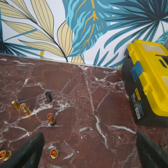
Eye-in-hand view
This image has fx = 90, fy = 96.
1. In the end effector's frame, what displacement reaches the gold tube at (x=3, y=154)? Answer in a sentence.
Expressed in the hand's own frame, the displacement to the gold tube at (x=3, y=154) is 21.7 cm left, 17.0 cm down and 7.3 cm forward.
